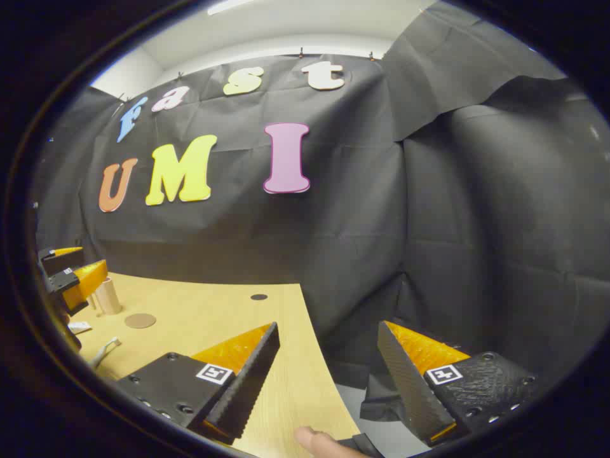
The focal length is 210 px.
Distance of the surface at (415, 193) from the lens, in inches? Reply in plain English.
The estimated depth of the surface at (415, 193) from the camera is 24.3 in.

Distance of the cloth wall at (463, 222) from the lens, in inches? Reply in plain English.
The estimated depth of the cloth wall at (463, 222) from the camera is 16.8 in.

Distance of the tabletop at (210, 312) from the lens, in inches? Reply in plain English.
The estimated depth of the tabletop at (210, 312) from the camera is 18.5 in.

